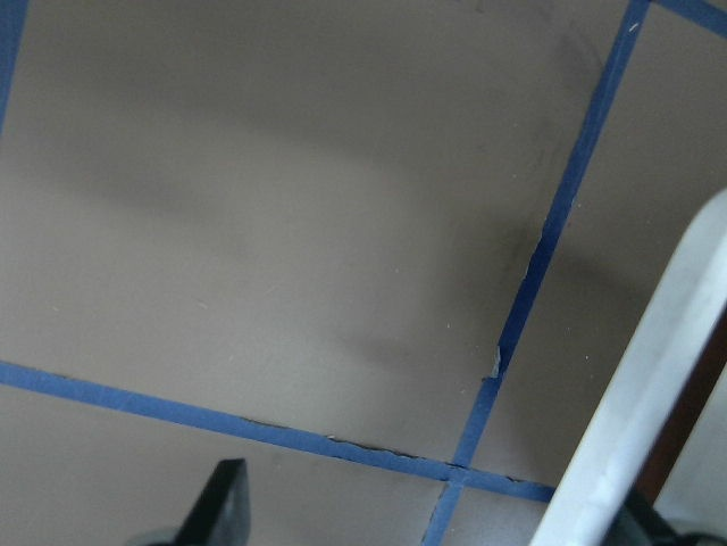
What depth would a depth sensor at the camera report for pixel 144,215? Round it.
22 cm.

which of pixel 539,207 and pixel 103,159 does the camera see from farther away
Pixel 539,207.

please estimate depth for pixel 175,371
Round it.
23 cm.

